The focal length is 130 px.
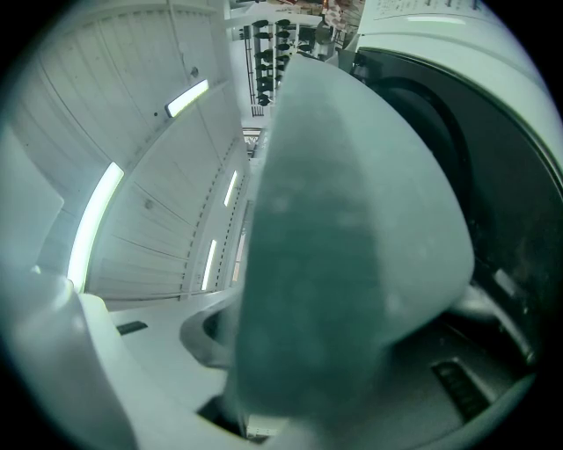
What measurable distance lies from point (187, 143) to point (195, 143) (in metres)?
0.246

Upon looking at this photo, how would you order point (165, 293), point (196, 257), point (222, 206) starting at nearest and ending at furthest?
point (165, 293), point (196, 257), point (222, 206)

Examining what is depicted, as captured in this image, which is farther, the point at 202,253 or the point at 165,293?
the point at 202,253

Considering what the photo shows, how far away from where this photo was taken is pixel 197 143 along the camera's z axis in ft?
7.182

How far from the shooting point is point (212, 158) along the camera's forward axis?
2.842 m

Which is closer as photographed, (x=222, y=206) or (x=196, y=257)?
(x=196, y=257)

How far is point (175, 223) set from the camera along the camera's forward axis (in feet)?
6.615

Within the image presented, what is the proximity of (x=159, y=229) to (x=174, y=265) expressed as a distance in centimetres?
76.6

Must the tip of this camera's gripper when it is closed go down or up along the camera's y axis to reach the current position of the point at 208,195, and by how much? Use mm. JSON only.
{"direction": "up", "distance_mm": 732}

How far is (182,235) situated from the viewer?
87.72 inches

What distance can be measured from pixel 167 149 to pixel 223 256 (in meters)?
3.427

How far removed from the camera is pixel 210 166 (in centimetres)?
285.0

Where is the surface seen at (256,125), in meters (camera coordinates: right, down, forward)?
(-1.372, -5.709, 6.662)

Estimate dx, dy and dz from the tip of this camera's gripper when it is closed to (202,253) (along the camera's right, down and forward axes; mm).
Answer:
(-1852, 683, 2793)

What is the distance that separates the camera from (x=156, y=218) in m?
1.579

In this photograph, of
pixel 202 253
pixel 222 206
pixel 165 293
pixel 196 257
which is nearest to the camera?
pixel 165 293

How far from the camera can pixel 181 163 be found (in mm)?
1928

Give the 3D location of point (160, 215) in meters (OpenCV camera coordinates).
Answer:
(-1.863, -0.114, 1.661)

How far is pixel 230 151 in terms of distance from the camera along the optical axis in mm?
3571

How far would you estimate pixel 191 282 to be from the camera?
7.390ft

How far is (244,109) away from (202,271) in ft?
25.804

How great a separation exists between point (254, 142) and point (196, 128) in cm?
457.5

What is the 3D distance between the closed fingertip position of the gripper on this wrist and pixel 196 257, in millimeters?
2987

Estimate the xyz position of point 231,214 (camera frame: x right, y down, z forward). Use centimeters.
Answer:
(-168.0, -28.5, 447.1)

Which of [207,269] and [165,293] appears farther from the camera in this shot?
[207,269]

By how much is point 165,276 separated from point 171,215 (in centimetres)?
105.8
